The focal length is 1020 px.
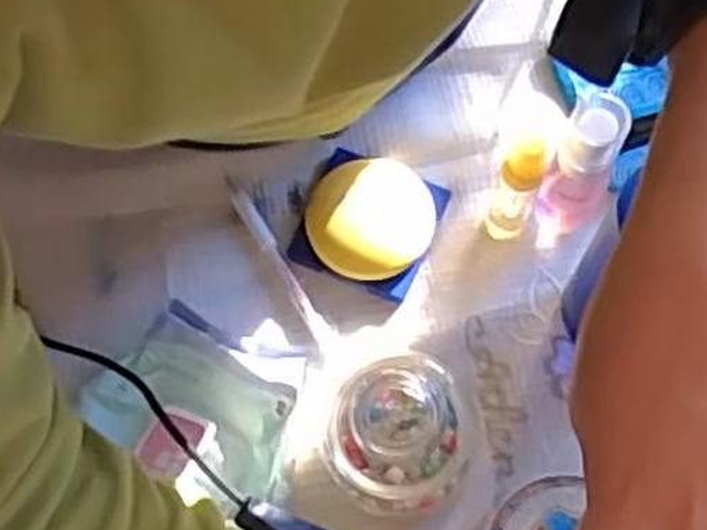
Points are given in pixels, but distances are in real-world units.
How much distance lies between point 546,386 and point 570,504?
0.327 feet

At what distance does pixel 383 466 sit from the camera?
0.569m

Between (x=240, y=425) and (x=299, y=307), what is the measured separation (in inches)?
3.19

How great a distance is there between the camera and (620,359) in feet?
1.132

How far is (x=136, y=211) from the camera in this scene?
0.666m

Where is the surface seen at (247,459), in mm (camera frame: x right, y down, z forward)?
(-61, 113, 594)

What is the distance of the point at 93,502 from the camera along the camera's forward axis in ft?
1.366

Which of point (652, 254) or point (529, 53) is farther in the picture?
point (529, 53)

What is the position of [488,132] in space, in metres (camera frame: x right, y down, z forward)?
(0.089, -0.087, 0.668)

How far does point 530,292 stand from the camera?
25.02 inches

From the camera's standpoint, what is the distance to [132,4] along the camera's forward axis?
27.6 centimetres

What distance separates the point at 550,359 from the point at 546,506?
11.4cm

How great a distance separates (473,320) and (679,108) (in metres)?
0.283

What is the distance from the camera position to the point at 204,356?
60.1 cm

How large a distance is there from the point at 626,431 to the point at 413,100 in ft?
1.225

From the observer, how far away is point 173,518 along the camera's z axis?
0.442m

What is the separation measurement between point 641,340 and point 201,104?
0.550 ft

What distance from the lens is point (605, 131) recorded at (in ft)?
1.791

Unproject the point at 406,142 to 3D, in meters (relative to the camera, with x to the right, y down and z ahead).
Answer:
(0.035, -0.080, 0.666)

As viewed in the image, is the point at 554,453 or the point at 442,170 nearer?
the point at 554,453

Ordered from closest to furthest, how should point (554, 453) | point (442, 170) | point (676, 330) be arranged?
point (676, 330) < point (554, 453) < point (442, 170)

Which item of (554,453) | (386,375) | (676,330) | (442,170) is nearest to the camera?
(676,330)

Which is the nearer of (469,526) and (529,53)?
(469,526)
